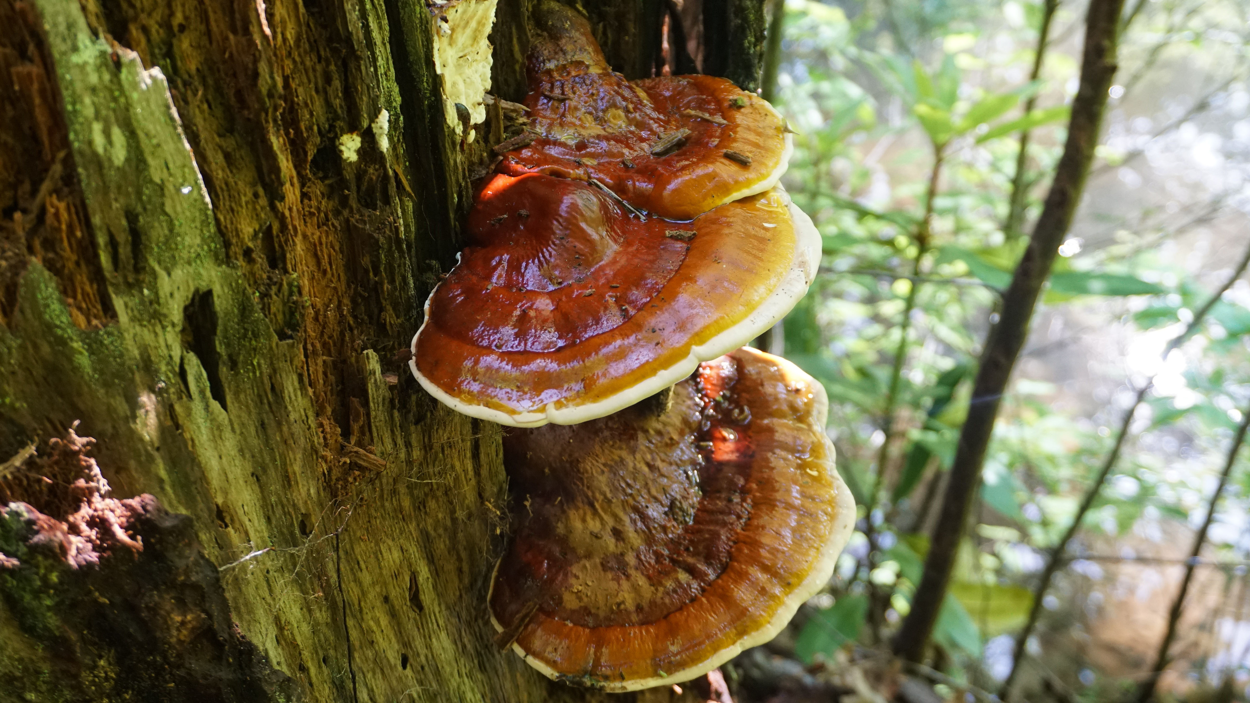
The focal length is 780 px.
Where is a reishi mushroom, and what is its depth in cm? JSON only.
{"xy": [601, 298], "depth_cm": 26.3}
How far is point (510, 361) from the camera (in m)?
0.251
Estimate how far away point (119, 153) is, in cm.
21.2
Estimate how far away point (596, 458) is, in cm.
33.9
